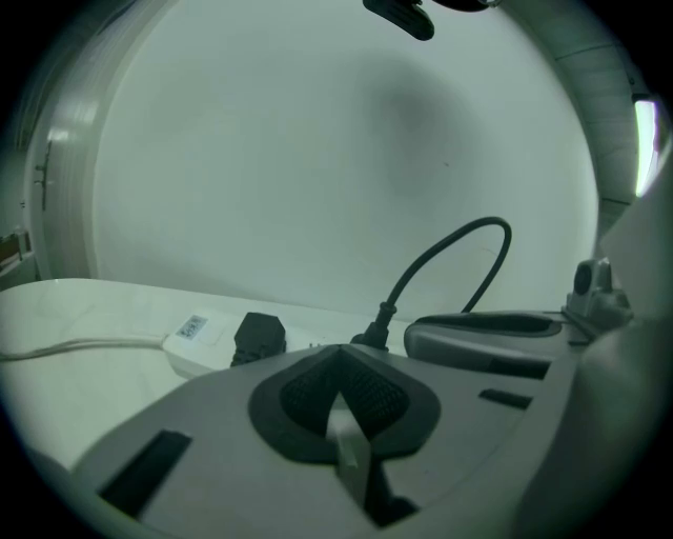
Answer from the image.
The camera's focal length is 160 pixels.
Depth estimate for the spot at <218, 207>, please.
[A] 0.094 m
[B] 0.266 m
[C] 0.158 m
C
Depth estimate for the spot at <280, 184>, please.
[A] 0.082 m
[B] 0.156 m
B
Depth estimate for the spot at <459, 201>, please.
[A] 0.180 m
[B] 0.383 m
A
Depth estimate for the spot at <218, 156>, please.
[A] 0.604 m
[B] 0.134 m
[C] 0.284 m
B
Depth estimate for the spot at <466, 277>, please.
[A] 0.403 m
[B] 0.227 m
B
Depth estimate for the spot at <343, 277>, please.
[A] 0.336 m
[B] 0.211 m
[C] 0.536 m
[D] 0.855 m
B
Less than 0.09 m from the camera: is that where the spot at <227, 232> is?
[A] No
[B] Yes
A
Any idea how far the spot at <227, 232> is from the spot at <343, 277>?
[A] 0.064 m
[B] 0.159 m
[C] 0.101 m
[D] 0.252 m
B
